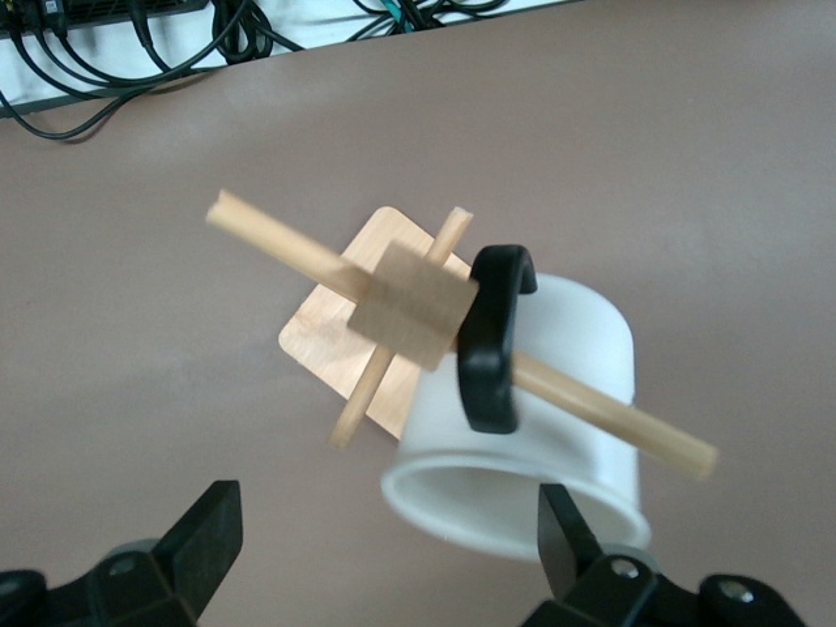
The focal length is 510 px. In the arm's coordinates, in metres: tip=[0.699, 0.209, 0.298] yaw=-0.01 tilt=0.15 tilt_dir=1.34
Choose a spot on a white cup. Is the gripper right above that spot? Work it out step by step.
White cup: pixel (463, 483)
Spot straight below the gripper: (392, 488)
Error right in the picture ~ 0.029 m
Error up in the picture ~ -0.006 m
Picture right, in the arm's axes = (cos(yaw), sin(yaw)) = (cos(-0.01), sin(-0.01)) = (1.000, -0.010)
Picture up, in the arm's axes = (-sin(yaw), cos(yaw)) = (0.010, 1.000)
Move = error right * picture right + error up * picture up = 0.029 * (1.000, -0.010) + (-0.006) * (0.010, 1.000) = (0.029, -0.006) m
New position = tip + move = (0.699, 0.209) + (0.029, -0.006) = (0.728, 0.203) m
Length of the move = sqrt(0.029**2 + (-0.006)**2) = 0.030 m
Lined up (within 0.02 m)? 0.030 >= 0.02, so no
